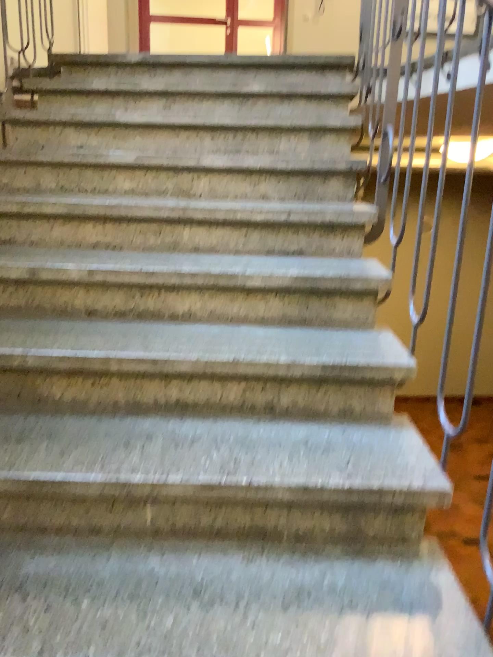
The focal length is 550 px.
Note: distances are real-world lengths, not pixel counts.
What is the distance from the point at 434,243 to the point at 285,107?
4.46 feet

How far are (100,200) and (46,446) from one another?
1177 millimetres

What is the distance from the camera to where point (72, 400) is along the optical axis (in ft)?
4.70

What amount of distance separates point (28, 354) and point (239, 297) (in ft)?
2.04

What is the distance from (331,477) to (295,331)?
0.55 m

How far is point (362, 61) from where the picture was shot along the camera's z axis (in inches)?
85.0

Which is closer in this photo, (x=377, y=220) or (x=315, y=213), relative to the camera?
(x=377, y=220)

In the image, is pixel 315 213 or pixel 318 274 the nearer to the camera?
pixel 318 274

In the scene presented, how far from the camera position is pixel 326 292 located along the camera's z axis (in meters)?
1.67

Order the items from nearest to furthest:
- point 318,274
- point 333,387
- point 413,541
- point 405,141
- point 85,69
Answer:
point 413,541 → point 333,387 → point 405,141 → point 318,274 → point 85,69

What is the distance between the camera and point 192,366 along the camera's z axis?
1.46 meters

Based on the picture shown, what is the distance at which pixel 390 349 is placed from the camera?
1549 millimetres

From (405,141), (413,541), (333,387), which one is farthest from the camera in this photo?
(405,141)

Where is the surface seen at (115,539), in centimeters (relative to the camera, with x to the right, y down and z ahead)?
(-29, 49, 123)

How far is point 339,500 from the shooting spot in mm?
1154

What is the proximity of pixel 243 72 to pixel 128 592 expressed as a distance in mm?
2324

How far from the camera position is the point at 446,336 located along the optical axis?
48.5 inches

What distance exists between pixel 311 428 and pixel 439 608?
0.49 m

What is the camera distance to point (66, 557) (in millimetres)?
1176

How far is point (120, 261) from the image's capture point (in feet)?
6.05

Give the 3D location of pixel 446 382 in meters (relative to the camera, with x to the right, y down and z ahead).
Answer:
(0.44, 0.13, 1.19)

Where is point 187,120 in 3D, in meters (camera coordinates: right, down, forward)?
(-0.27, -0.93, 2.54)
